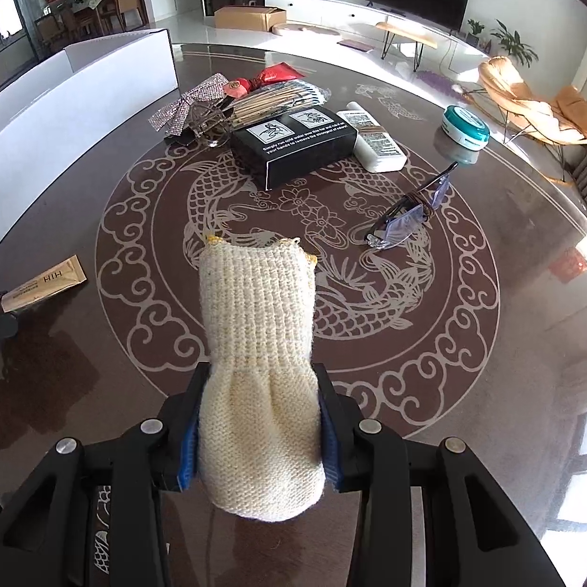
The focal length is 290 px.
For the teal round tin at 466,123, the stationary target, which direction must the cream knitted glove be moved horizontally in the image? right
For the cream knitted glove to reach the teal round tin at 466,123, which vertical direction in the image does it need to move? up
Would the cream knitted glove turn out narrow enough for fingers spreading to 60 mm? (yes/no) yes
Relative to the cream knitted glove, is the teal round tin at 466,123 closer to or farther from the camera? farther
